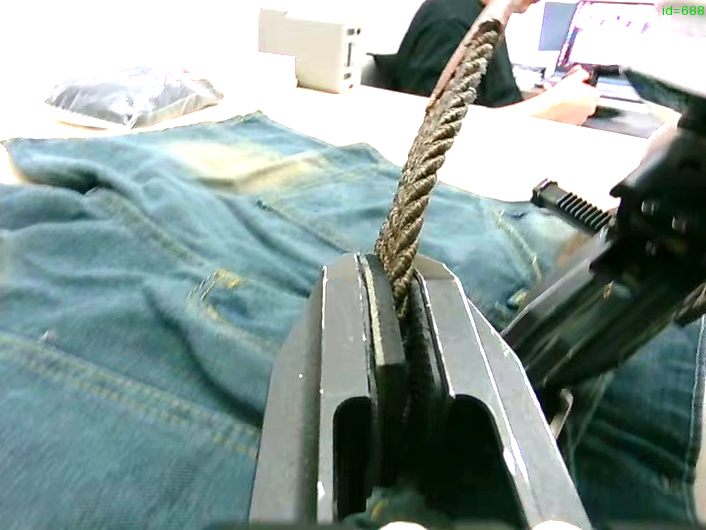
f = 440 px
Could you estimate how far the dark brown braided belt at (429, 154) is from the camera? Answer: It's about 7.8 centimetres away.
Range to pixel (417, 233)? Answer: Estimated at 7.6 centimetres.
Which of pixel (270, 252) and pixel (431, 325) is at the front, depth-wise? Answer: I'd say pixel (431, 325).
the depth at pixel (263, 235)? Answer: The camera is 28.8 centimetres from pixel (263, 235).
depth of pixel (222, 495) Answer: Depth: 13.8 centimetres.
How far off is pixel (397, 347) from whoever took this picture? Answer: I'd estimate 6.4 centimetres.
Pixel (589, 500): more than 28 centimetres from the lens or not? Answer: no
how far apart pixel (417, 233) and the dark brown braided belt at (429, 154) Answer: Looks like 1.5 centimetres.
